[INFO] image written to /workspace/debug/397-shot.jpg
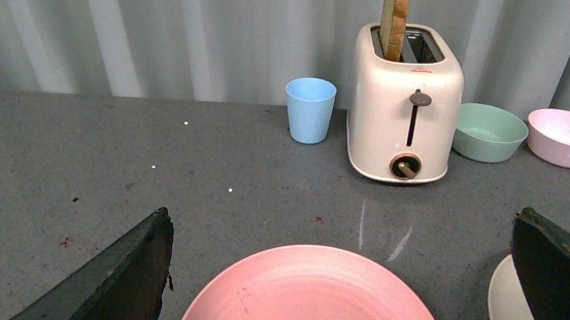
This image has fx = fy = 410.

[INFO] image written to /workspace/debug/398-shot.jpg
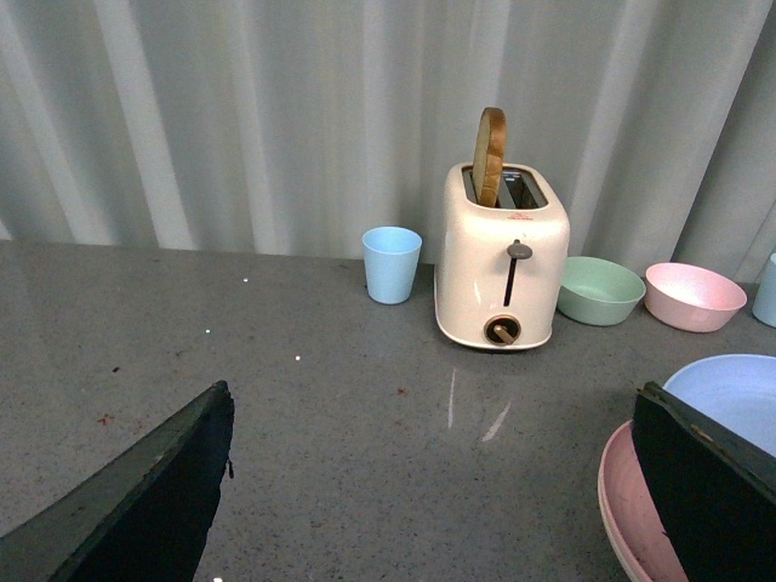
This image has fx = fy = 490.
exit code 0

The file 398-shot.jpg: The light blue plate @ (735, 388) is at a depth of 42.2 centimetres.
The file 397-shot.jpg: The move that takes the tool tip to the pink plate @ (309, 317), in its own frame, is 0.3 centimetres to the left, 27.2 centimetres down and 17.2 centimetres forward.
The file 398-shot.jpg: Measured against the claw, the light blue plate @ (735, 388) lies right.
